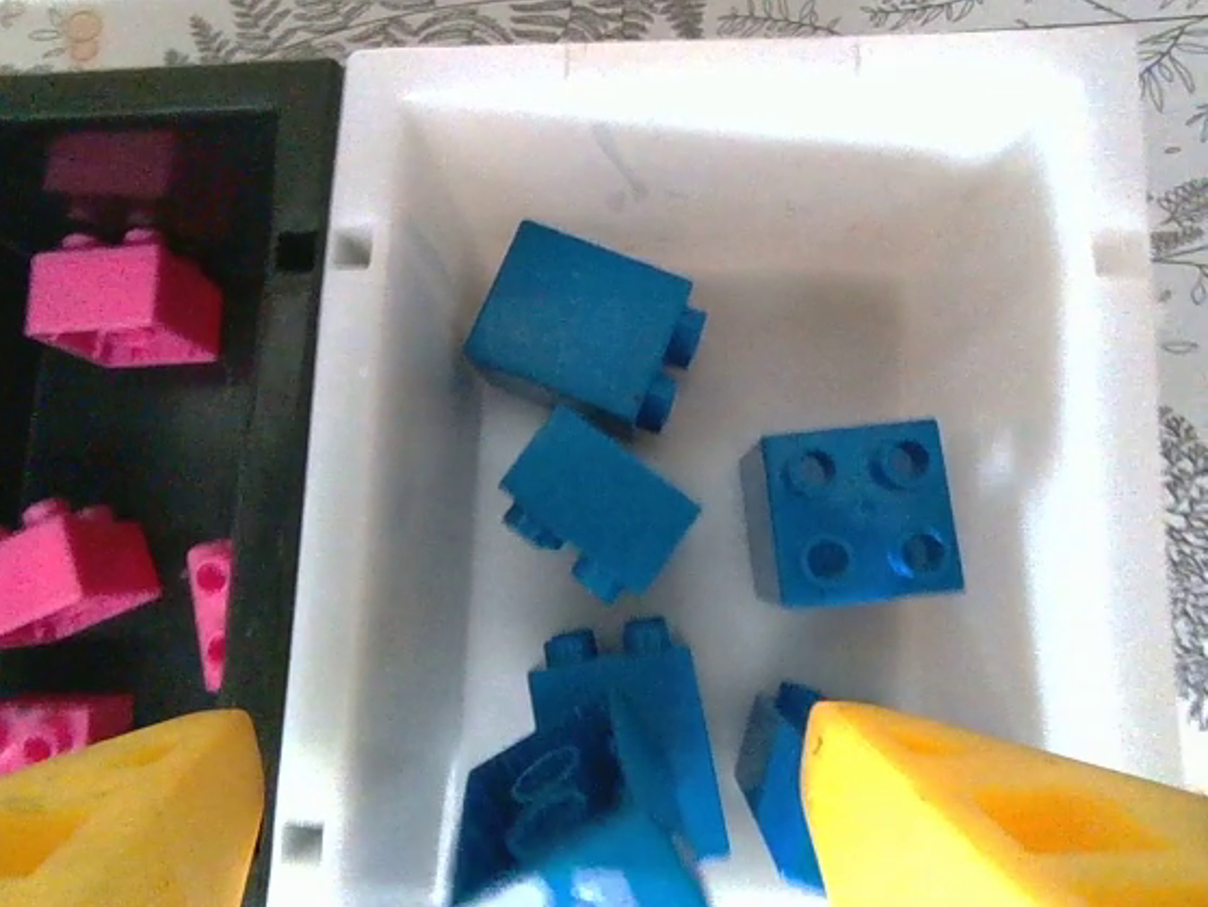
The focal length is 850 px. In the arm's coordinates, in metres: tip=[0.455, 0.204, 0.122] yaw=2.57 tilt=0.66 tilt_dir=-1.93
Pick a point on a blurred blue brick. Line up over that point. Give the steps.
Blurred blue brick: at (576, 895)
Spot straight below the gripper: (585, 691)
Offset right in the picture ≈ 0.001 m
Offset up in the picture ≈ -0.026 m
Picture right, in the arm's axes = (cos(yaw), sin(yaw)) = (cos(2.57), sin(2.57)) = (-0.841, 0.541)
Picture up, in the arm's axes = (-sin(yaw), cos(yaw)) = (-0.541, -0.841)
Move = offset right × picture right + offset up × picture up = 0.001 × (-0.841, 0.541) + (-0.026) × (-0.541, -0.841) = (0.013, 0.022) m
Target = tip + move = (0.455, 0.204) + (0.013, 0.022) = (0.468, 0.226) m
Length of the move = √(0.013² + 0.022²) = 0.026 m
Lined up to begin with (within 0.02 m)? 0.026 ≥ 0.02, so no
